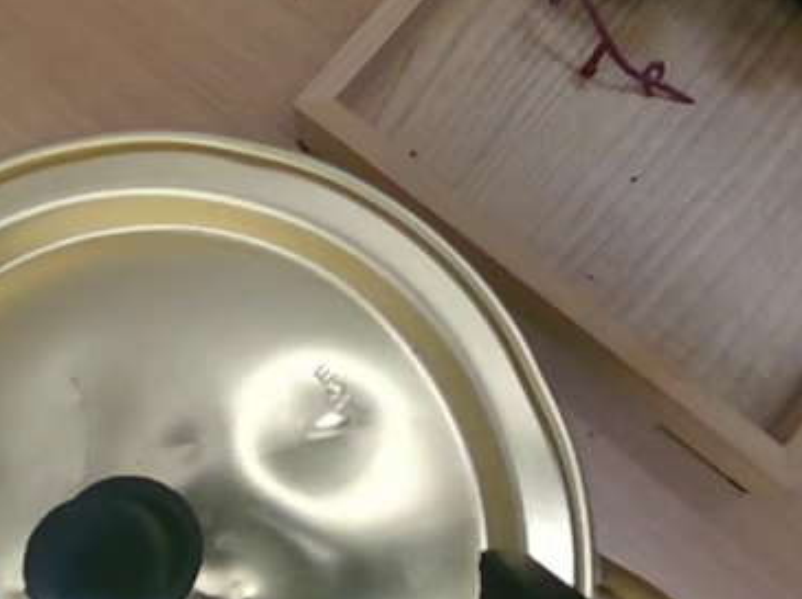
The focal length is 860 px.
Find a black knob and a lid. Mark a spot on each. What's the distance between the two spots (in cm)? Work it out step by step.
Black knob: at (115, 558), depth ≈ 13.7 cm
Lid: at (216, 321), depth ≈ 17.2 cm
Gap across the image ≈ 4.2 cm
Depth gap = 17.2 - 13.7 = 3.5 cm
Total distance = √(gap across the image² + depth gap²) = √(4.2² + 3.5²) = 5.5 cm
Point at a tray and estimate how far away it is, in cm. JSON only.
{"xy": [743, 246], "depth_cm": 23.2}
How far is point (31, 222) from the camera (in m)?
0.174
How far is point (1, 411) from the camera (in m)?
0.170
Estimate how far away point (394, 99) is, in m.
0.241
